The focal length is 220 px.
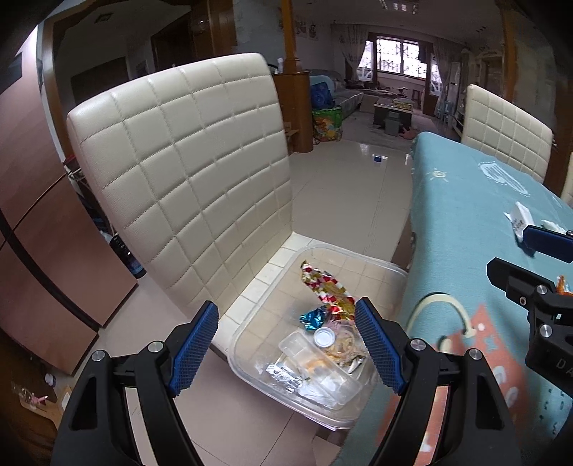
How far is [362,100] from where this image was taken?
3.599 m

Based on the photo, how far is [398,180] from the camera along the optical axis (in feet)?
5.598

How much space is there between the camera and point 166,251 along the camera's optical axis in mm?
295

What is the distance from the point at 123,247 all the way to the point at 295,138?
72.76 inches

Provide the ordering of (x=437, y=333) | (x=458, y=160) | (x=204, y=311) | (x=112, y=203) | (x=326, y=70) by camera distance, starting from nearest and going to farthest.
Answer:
(x=204, y=311), (x=437, y=333), (x=112, y=203), (x=458, y=160), (x=326, y=70)

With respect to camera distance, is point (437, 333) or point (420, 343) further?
point (437, 333)

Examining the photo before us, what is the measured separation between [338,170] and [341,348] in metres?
1.746

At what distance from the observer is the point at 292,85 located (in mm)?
1686

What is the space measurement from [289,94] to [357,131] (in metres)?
1.313

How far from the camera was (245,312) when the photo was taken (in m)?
0.492

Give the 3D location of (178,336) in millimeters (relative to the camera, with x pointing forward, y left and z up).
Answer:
(78, 45, -38)

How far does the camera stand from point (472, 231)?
193 millimetres

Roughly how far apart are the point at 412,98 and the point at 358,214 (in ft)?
16.292

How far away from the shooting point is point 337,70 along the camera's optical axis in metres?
4.186

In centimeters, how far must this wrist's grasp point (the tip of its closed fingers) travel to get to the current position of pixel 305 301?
35.7

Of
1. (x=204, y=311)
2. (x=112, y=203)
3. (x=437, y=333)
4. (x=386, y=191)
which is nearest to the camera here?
(x=204, y=311)

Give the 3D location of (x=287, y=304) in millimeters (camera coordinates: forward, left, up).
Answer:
(468, -1, -132)

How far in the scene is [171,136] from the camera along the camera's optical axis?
25.7 cm

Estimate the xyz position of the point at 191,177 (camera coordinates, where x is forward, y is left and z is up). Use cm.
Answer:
(30.8, 14.7, 10.2)

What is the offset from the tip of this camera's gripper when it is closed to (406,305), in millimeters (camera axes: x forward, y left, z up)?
(55, -117, -25)

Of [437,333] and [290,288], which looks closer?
[437,333]

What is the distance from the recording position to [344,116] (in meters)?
2.963

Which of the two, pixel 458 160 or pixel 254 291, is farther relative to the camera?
pixel 254 291

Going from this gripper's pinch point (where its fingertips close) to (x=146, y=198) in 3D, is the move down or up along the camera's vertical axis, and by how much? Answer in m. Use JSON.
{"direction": "up", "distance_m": 0.095}

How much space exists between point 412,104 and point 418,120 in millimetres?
1360

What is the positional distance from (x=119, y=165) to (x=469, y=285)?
399 millimetres

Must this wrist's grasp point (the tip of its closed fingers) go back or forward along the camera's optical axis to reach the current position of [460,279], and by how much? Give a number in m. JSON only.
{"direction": "forward", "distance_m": 0.023}
